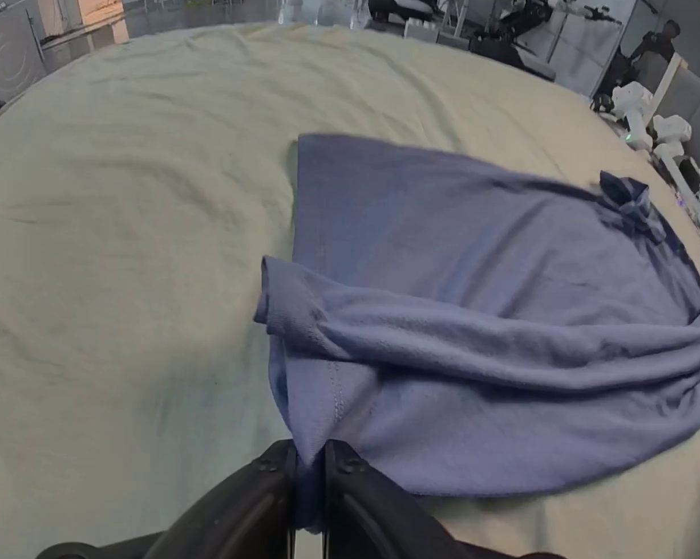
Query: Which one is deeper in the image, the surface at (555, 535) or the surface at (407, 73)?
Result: I'd go with the surface at (407, 73).
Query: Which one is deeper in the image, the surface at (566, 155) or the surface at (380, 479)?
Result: I'd go with the surface at (566, 155).
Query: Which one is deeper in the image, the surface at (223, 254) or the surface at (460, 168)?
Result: I'd go with the surface at (460, 168).
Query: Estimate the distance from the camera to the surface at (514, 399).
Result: Depth: 18.1 centimeters.
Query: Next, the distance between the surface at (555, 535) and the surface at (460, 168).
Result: 32.4 centimeters or so.
